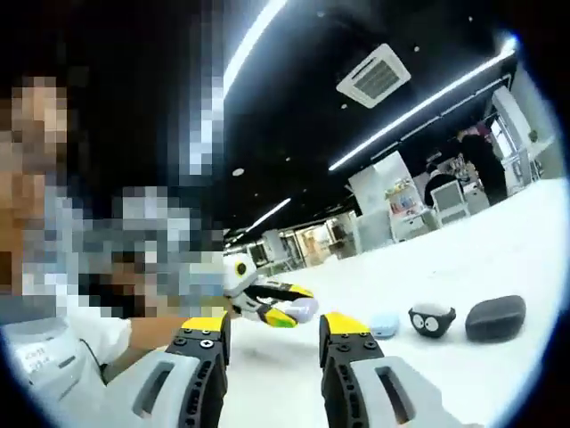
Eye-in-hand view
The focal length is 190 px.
From the look of it, the surface at (x=297, y=171) is 4.09 metres from the camera.
The distance between the lens and the surface at (x=283, y=230) is 5.68 metres.
From the viewpoint of this photo, the surface at (x=411, y=267) is 0.44 metres away.
The photo places the surface at (x=358, y=133) at a depth of 3.12 metres.
Of the surface at (x=359, y=241) and the surface at (x=297, y=116), the one with the larger depth is the surface at (x=297, y=116).
Between the surface at (x=356, y=234) and the surface at (x=358, y=133), the distance is 2.70 metres.
Looking through the camera, the surface at (x=356, y=234) is about 1.43 metres away.
